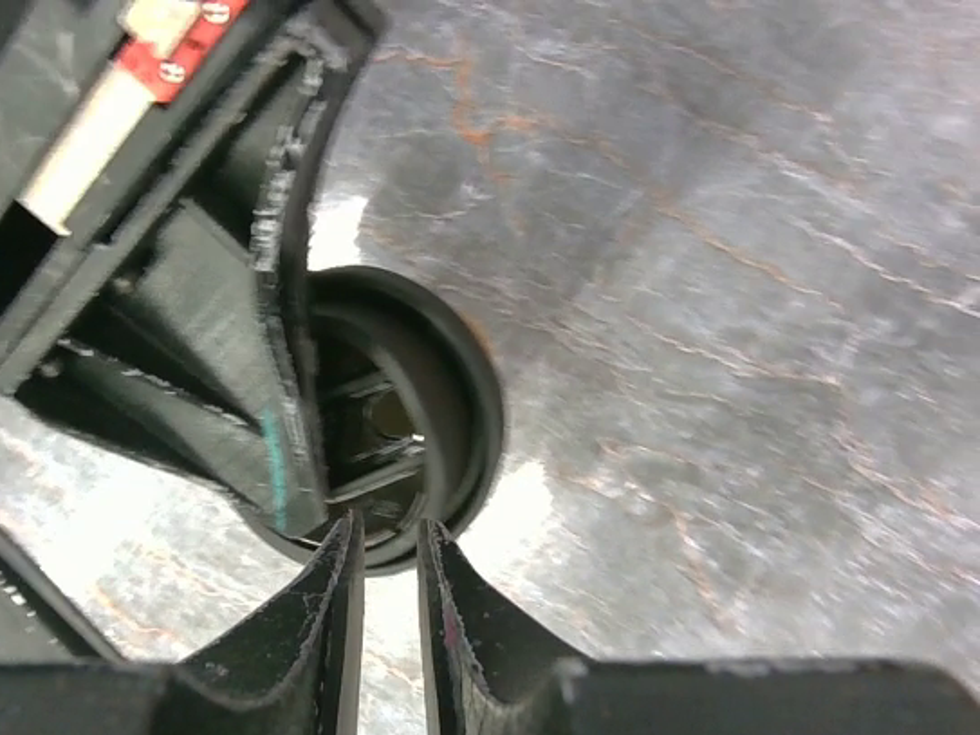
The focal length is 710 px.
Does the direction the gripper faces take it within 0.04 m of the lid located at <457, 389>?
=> Yes.
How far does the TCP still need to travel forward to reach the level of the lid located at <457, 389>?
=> About 1.8 in along the axis.
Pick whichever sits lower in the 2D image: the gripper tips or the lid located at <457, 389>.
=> The gripper tips are lower in the 2D image.
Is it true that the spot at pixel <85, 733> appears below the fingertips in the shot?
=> Yes.
